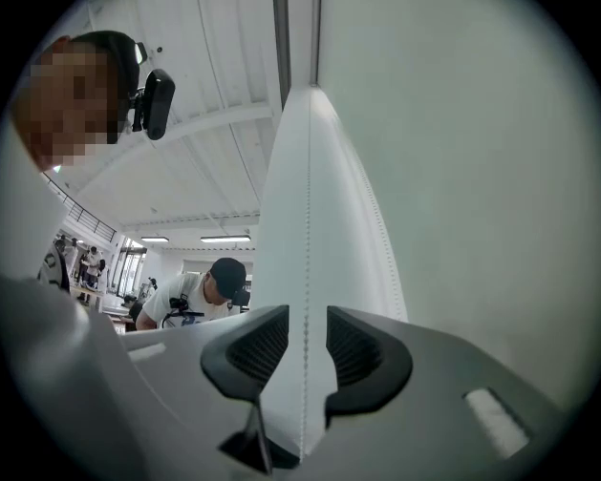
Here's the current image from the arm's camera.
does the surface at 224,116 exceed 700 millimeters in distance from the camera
yes
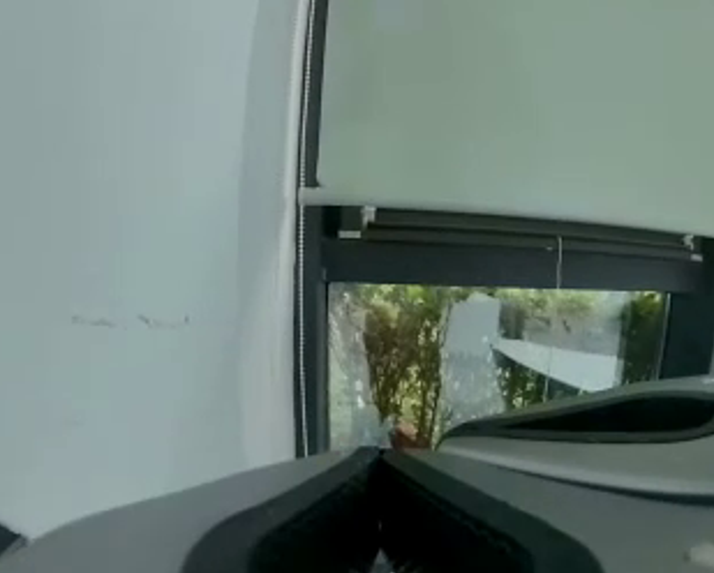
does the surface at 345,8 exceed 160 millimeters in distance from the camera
yes
